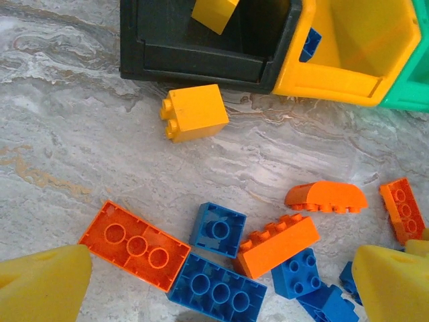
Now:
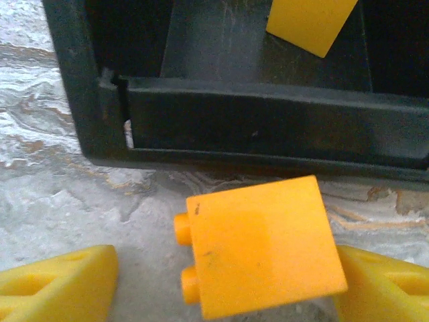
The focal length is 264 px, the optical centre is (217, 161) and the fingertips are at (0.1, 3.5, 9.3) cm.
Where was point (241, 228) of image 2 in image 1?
[192, 101]
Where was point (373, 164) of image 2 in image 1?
[238, 80]
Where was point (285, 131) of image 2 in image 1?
[206, 65]
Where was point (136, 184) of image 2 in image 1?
[131, 94]
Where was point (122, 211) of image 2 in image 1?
[126, 107]
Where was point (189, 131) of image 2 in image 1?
[168, 63]
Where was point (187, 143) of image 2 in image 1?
[167, 68]
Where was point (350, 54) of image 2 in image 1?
[232, 34]
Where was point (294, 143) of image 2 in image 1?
[209, 70]
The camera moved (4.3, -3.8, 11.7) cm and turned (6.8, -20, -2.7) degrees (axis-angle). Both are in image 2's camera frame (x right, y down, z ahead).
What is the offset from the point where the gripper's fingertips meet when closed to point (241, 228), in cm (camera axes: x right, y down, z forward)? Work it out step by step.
Match in image 1: (192, 101)
Lens distortion: small
With the camera's turn undone = (192, 101) rotated by (-6.8, 20, 2.7) degrees = (288, 133)
Disparity in y = 133 − 228 = -95 px
Pixels from centre = 133 − 161 = -28 px
Depth = (focal length × move down − pixels from centre × move ahead) ÷ disparity = (264 × (-3.8) − (-28) × 11.7) ÷ (-95) = (-1003.2 − (-327.6)) ÷ (-95) = -675.6 ÷ (-95) = 7.1 cm
Right of the camera = (x − centre x) × depth ÷ focal length = (241 − 217) × 7.1 ÷ 264 = 0.6 cm
Down from the camera = (y − centre y) × depth ÷ focal length = (228 − 161) × 7.1 ÷ 264 = 1.8 cm
From the fingertips = (right, down, depth) − fingertips = (0.6, 1.8, 7.1) − (0.1, 3.5, 9.3) = (0.5, -1.7, -2.2) cm
Is that point where the fingertips would close? no
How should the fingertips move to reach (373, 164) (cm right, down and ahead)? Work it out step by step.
Match in image 1: (238, 80)
Lens distortion: small
With the camera's turn undone = (238, 80) rotated by (-6.8, 20, 2.7) degrees = (339, 111)
Disparity in y = 111 − 164 = -53 px
Pixels from centre = 111 − 161 = -50 px
Depth = (focal length × move down − pixels from centre × move ahead) ÷ disparity = (264 × (-3.8) − (-50) × 11.7) ÷ (-53) = (-1003.2 − (-585)) ÷ (-53) = -418.2 ÷ (-53) = 7.9 cm
Right of the camera = (x − centre x) × depth ÷ focal length = (373 − 217) × 7.9 ÷ 264 = 4.7 cm
Down from the camera = (y − centre y) × depth ÷ focal length = (164 − 161) × 7.9 ÷ 264 = 0.1 cm
From the fingertips = (right, down, depth) − fingertips = (4.7, 0.1, 7.9) − (0.1, 3.5, 9.3) = (4.6, -3.4, -1.4) cm
Is that point where the fingertips would close? no
